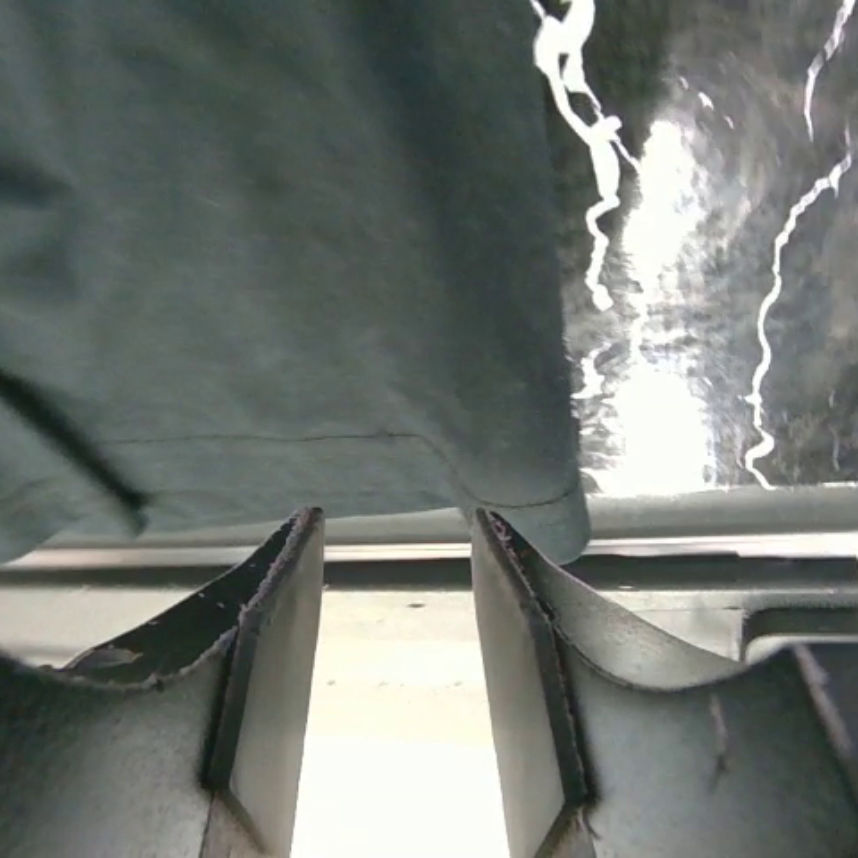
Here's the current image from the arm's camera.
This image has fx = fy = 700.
[request] Should the TCP slide left or right to align with the black cloth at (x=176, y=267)? Answer in a sentence.
[reply] For alignment with the black cloth, the direction of travel is left.
[request] How far forward until the jaws are level with the black cloth? Answer in a sentence.
[reply] Only counting the approach direction, the black cloth is forward of the fingertip plane by 0.063 m.
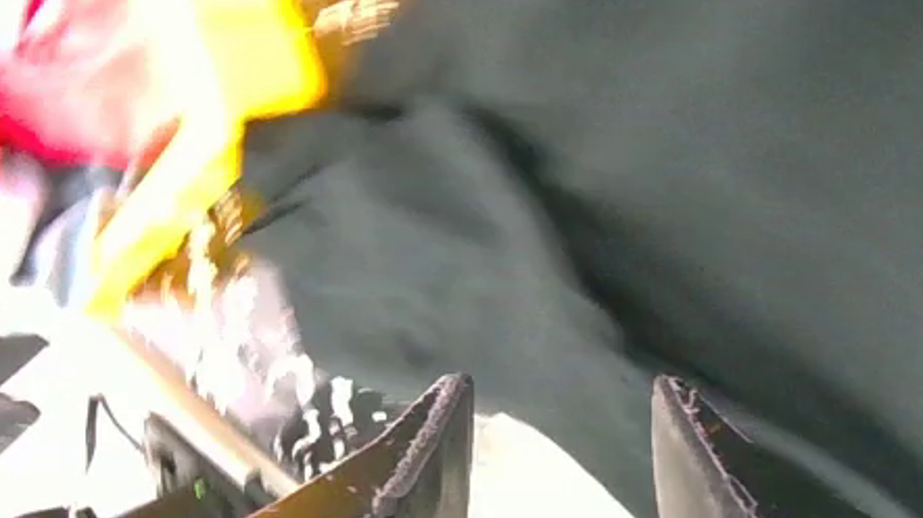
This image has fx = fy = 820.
[request] Should the TCP slide left or right to align with the black t-shirt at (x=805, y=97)? Answer in a sentence.
[reply] For alignment with the black t-shirt, the direction of travel is right.
[request] How far forward until the jaws are level with the black t-shirt? Answer in a sentence.
[reply] Only counting the approach direction, the black t-shirt is forward of the fingertip plane by 0.097 m.
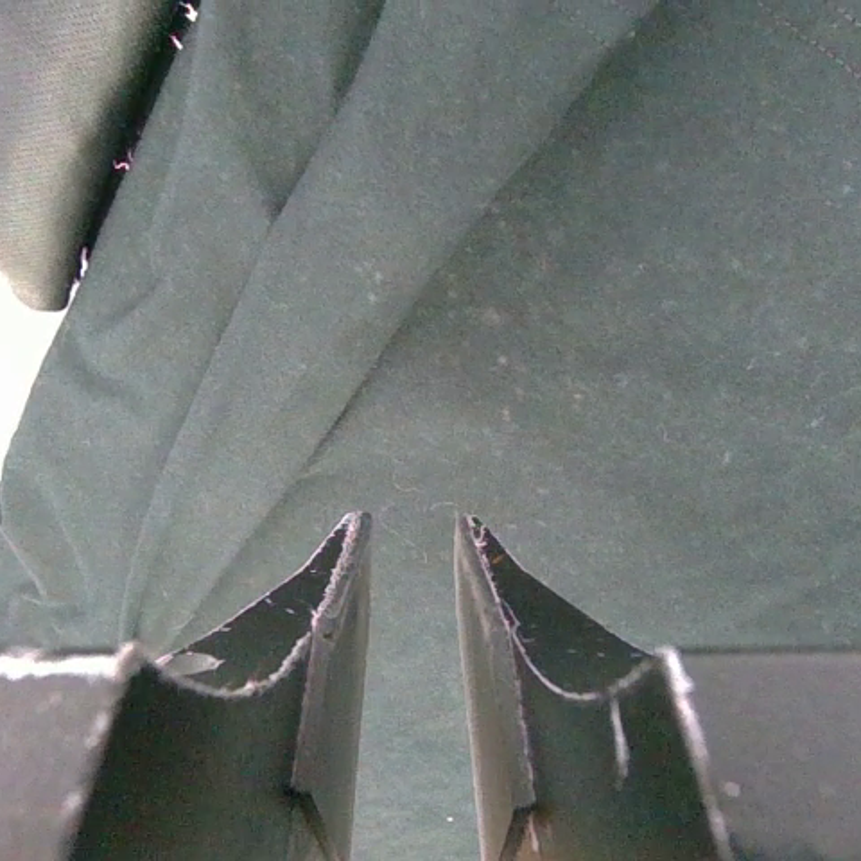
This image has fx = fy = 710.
[request] Should the TCP slide left or right to align with the black cloth at (x=610, y=278)? Answer in a sentence.
[reply] For alignment with the black cloth at (x=610, y=278), the direction of travel is right.
[request] How far forward until the jaws are level with the black cloth at (x=610, y=278)? Answer in a sentence.
[reply] Only counting the approach direction, the black cloth at (x=610, y=278) is forward of the fingertip plane by 0.071 m.
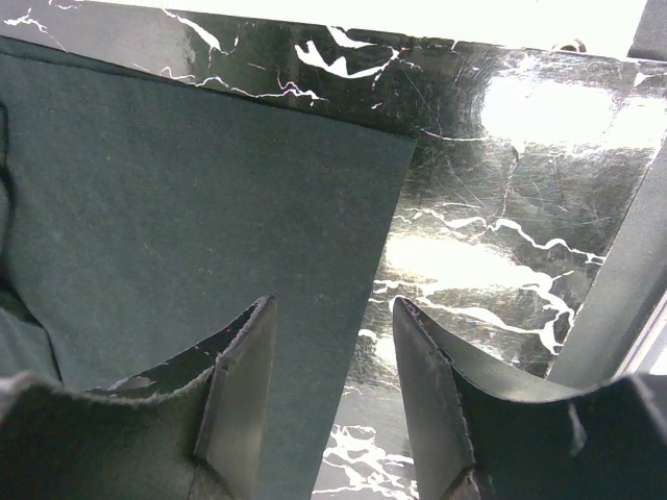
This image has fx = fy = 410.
[request] Should the TCP slide left or right to align with the black cloth at (x=172, y=203)? Answer in a sentence.
[reply] For alignment with the black cloth at (x=172, y=203), the direction of travel is left.
[request] How far forward until the jaws are level with the black cloth at (x=172, y=203)? Answer in a sentence.
[reply] Only counting the approach direction, the black cloth at (x=172, y=203) is forward of the fingertip plane by 0.069 m.
